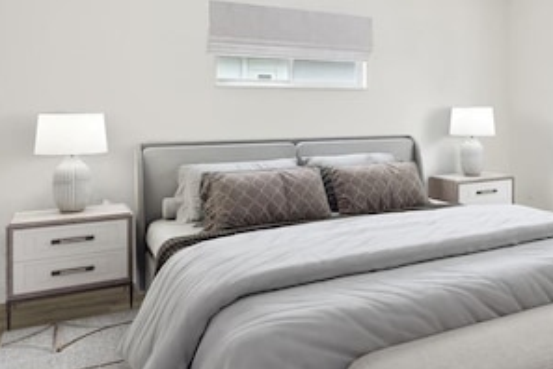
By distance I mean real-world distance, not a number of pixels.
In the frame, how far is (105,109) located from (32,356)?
162 cm

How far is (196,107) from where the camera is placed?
4.10 m

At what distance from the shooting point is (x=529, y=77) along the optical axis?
493cm

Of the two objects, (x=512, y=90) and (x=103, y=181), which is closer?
(x=103, y=181)

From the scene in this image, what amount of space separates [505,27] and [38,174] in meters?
4.35

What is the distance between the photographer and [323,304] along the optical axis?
1.91 metres

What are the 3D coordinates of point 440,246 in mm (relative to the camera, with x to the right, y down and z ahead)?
(740, 275, 2373)

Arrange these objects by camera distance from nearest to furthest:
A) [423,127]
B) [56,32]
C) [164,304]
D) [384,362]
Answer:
[384,362] → [164,304] → [56,32] → [423,127]

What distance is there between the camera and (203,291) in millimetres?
2069

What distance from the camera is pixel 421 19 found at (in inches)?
187

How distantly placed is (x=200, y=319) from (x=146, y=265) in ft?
5.83

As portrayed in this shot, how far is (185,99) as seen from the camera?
13.3ft

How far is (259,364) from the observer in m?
1.74

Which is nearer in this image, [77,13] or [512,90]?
[77,13]

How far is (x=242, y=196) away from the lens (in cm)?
326

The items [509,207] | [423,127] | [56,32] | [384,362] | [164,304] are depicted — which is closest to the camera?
[384,362]

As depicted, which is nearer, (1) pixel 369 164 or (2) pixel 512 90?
(1) pixel 369 164

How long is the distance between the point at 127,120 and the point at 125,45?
0.52 m

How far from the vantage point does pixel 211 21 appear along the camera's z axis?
159 inches

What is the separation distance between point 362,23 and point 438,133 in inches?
50.7

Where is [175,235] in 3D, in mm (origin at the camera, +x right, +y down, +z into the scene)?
(-531, 268, 3158)

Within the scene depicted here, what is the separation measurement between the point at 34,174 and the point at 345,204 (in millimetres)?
2033

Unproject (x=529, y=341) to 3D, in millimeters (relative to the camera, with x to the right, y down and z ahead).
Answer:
(858, 527, 1780)
